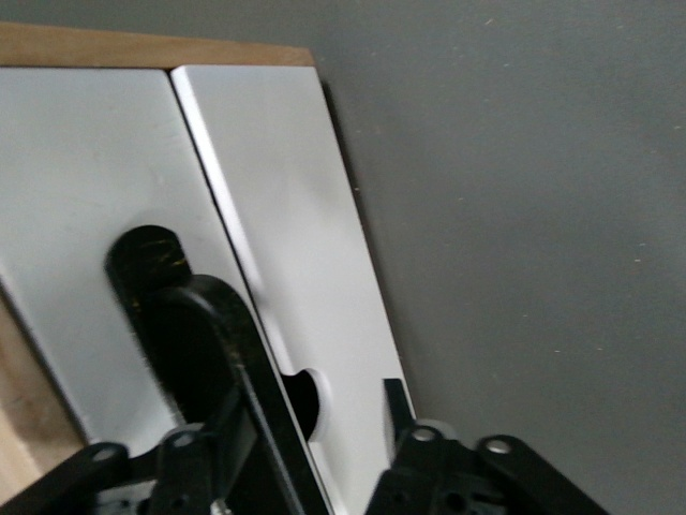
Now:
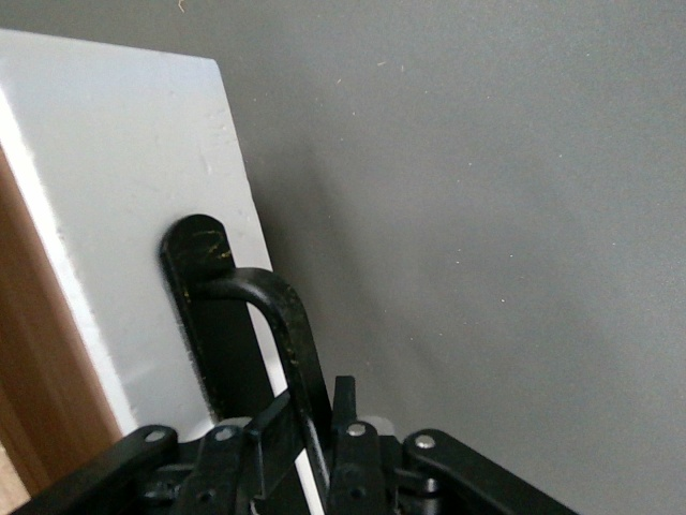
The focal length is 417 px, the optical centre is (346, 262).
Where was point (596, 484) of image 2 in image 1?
out of view
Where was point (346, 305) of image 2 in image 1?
[475, 306]
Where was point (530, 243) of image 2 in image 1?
out of view
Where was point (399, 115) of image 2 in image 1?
[575, 62]
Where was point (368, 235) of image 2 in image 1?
[512, 222]
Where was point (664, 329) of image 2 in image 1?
out of view
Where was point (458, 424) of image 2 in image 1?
[612, 458]
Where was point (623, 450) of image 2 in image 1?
out of view
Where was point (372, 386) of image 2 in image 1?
[499, 402]
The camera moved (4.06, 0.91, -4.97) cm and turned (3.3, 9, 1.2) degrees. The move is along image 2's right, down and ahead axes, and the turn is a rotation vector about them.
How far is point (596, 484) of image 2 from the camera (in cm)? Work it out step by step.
Match in image 1: out of view, so can't triangulate
Estimated depth: about 30.4 cm
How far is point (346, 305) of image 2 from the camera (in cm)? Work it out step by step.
Match in image 1: (475, 306)
Lens distortion: small
With the camera's turn undone = (475, 306) rotated by (-3.3, -9, -1.2) degrees = (408, 327)
Parallax in x = 408 - 346 = 62 px
Pixels from centre = 408 - 346 = 62 px
Depth = (focal length * move right - pixels from centre * move ahead) / parallax = (417 * 4.06 - 62 * (-4.97)) / 62 = (1693.02 - (-308.14)) / 62 = 2001.16 / 62 = 32.3 cm
